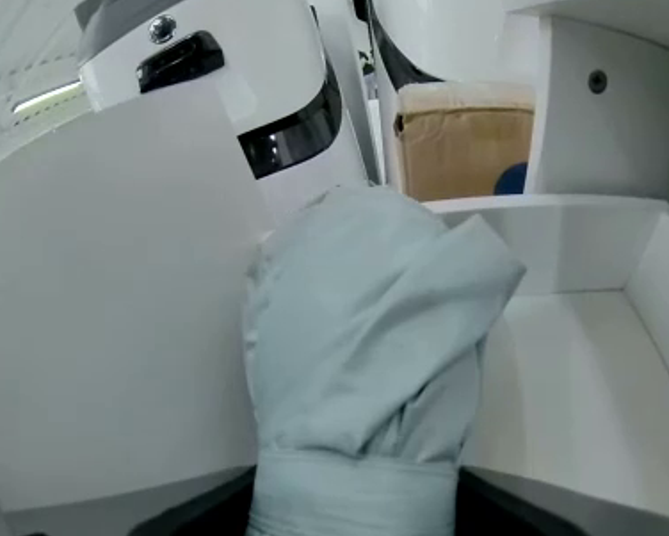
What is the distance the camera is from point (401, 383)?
0.07 metres

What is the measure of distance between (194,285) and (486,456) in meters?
0.18

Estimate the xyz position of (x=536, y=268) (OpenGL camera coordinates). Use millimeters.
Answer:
(142, 6, -163)

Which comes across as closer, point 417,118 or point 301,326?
point 301,326

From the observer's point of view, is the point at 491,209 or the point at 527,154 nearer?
the point at 491,209

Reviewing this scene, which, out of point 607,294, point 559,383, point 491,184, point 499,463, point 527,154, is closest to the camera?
point 499,463

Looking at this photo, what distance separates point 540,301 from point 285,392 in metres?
0.20

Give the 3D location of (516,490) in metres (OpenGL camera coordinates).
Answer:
(0.054, -0.063, -0.050)

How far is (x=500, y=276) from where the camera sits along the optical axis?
8.6cm

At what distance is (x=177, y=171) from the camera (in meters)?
0.12

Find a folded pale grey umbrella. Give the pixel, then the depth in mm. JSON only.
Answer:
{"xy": [370, 385], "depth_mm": 72}

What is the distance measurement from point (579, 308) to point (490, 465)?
0.14m

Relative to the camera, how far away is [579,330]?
144 millimetres

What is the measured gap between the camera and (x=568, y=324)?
0.15 meters

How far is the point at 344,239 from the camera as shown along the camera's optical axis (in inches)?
3.83

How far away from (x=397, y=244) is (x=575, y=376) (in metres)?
0.15

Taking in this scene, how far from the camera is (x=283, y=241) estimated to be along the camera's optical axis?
110mm

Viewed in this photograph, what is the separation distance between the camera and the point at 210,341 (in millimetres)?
124
